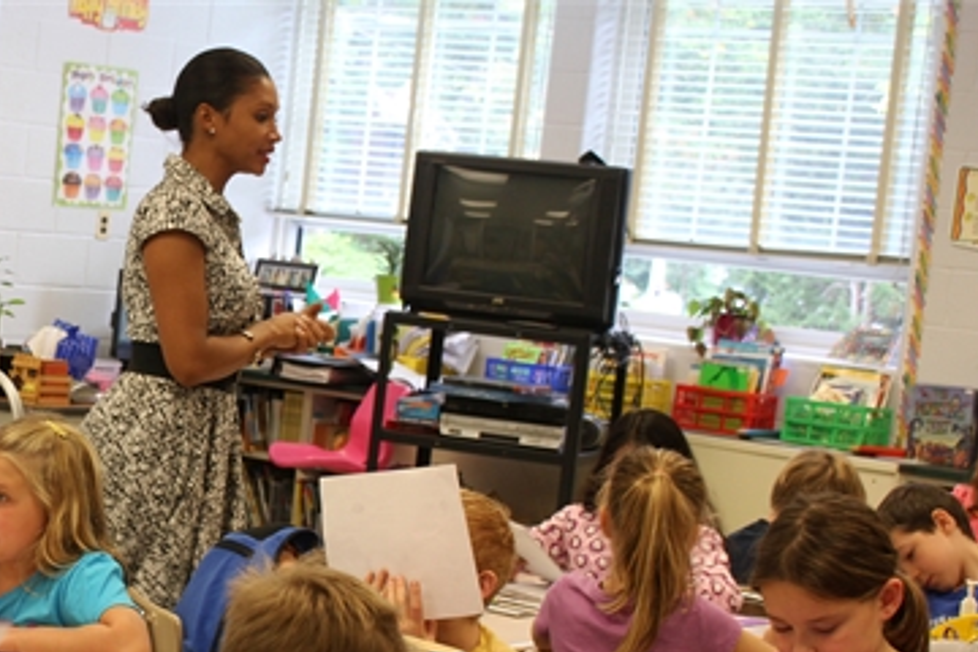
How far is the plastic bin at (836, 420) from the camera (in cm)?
627.3
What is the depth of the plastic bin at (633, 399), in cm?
671.1
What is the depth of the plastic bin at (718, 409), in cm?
648.8
